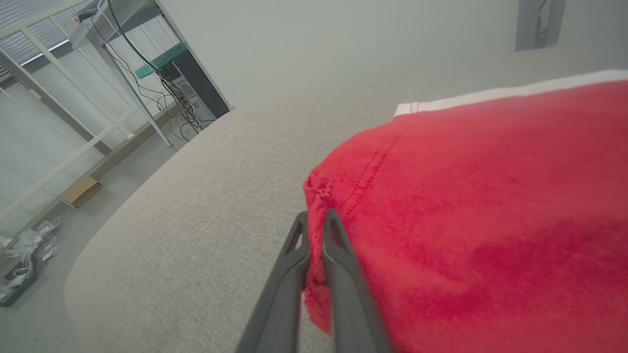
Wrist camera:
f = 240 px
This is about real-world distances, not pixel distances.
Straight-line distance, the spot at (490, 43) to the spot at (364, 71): 27.3 centimetres.
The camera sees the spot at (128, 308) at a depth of 23.1 centimetres.
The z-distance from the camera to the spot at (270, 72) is 76.1 centimetres.
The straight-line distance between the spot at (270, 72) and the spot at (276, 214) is 64.4 centimetres.
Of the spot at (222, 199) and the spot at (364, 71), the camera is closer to the spot at (222, 199).
